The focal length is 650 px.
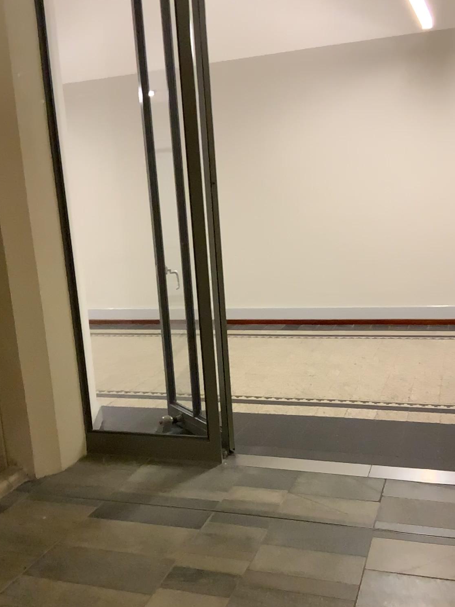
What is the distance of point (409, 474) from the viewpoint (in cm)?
334

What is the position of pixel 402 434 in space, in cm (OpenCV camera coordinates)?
(106, 79, 389)

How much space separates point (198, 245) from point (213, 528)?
4.78ft

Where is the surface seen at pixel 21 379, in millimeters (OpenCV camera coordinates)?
(-1131, 417, 3566)

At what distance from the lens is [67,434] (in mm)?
3770

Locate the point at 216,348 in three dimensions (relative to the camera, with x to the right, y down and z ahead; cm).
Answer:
(-6, 25, 359)

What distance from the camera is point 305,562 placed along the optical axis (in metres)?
2.59

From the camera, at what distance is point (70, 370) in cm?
379

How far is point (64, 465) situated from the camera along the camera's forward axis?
12.3ft

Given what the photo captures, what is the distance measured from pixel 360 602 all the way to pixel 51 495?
177cm

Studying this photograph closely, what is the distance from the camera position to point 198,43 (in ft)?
11.3

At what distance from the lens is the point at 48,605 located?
242 centimetres

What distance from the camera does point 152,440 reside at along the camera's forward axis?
391cm

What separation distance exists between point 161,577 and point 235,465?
114cm

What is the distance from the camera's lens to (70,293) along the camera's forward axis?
3.80 meters

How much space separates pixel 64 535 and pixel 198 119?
85.4 inches
